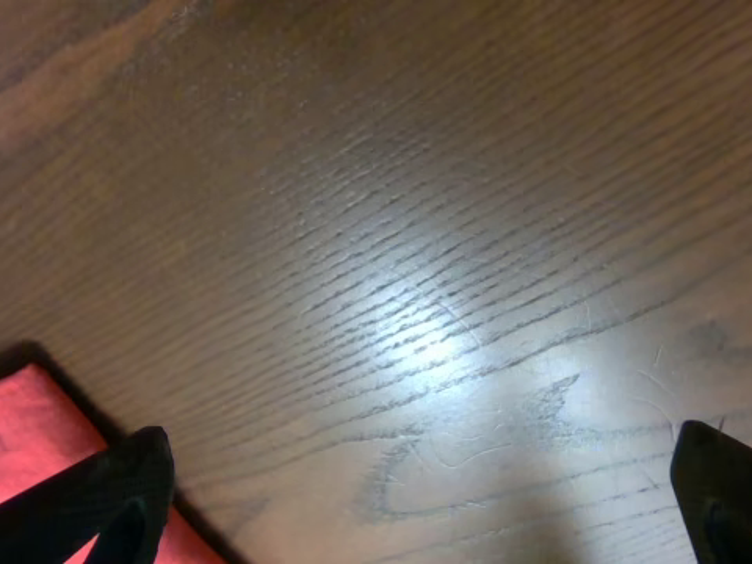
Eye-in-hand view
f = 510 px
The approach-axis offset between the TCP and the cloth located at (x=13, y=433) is 10 centimetres.
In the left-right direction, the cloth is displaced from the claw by 18 centimetres left.
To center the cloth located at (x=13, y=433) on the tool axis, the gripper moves 18 centimetres left and 8 centimetres down.
